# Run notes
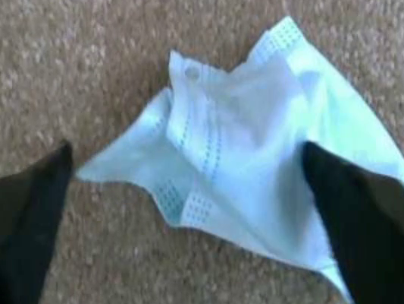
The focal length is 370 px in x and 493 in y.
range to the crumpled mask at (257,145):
13 cm
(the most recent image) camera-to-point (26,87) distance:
14 cm
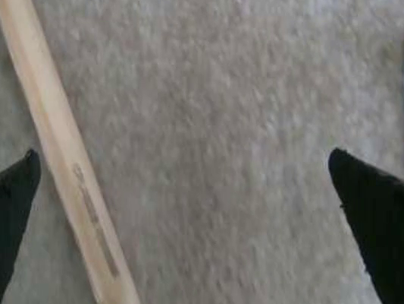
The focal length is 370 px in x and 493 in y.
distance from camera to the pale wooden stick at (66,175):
14 cm
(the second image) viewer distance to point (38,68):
14 cm
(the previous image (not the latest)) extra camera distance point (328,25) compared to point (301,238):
3 cm
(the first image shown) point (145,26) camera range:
15 cm
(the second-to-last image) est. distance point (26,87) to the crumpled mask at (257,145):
9 cm
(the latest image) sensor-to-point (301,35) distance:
19 cm
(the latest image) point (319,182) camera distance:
18 cm
